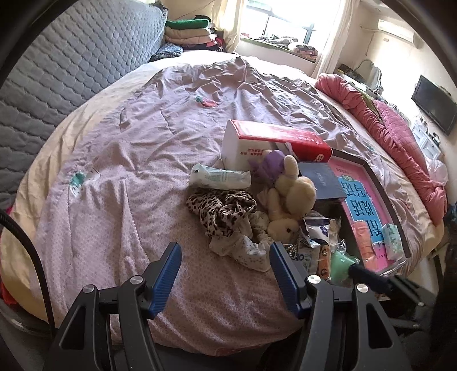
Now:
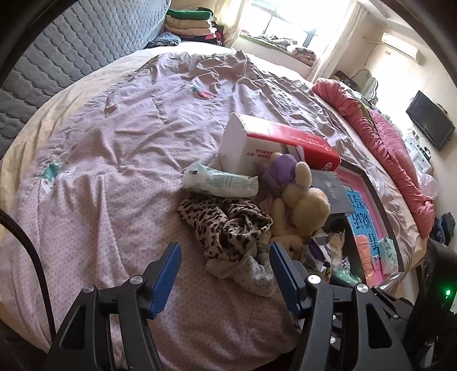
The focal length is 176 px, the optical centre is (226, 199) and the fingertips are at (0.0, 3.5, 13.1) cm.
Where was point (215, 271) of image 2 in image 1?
[216, 249]
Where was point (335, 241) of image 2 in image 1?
[332, 225]
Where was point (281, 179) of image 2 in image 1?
[273, 172]
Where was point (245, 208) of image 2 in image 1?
[236, 195]
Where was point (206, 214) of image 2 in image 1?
[207, 203]
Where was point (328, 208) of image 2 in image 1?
[313, 192]
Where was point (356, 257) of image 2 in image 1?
[352, 240]
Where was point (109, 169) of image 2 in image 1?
[128, 174]
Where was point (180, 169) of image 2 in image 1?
[188, 171]
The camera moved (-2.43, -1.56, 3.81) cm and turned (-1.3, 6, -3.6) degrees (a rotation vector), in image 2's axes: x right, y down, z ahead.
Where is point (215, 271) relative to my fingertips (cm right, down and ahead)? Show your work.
Match in image 1: (216, 249)
Lens distortion: too large to triangulate
Estimated depth ~ 15.1 cm
Right of the camera ~ -1.0 cm
Down from the camera ~ 6.5 cm
From the fingertips = (right, down, depth) - fingertips = (-1.0, 6.5, 15.1) - (0.0, 3.5, 13.1) = (-1.0, 3.0, 2.0) cm
If I closed now, would that point be between the fingertips? no
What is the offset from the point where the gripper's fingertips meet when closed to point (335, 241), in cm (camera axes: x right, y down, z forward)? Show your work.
Match in image 1: (332, 225)
Lens distortion: too large to triangulate
Estimated depth ~ 19.7 cm
Right of the camera ~ 14.5 cm
Down from the camera ~ 5.6 cm
From the fingertips = (right, down, depth) - fingertips = (14.5, 5.6, 19.7) - (0.0, 3.5, 13.1) = (14.5, 2.1, 6.6) cm
If I closed now, would that point be between the fingertips? no
